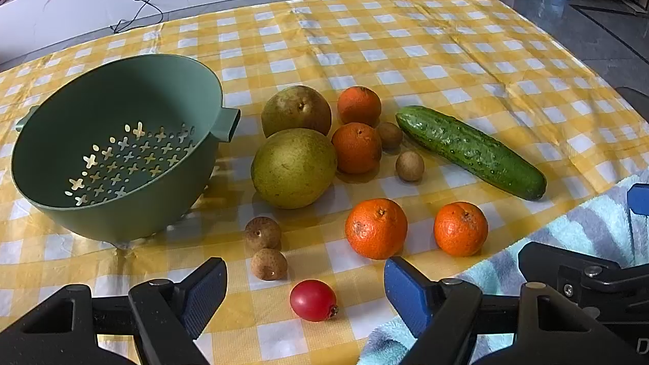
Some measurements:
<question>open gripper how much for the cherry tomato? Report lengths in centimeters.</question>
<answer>3.1</answer>
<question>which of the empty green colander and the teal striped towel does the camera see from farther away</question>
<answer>empty green colander</answer>
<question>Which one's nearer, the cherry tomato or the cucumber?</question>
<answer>cherry tomato</answer>
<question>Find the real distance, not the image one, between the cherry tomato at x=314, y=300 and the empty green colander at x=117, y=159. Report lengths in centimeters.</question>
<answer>25.6</answer>
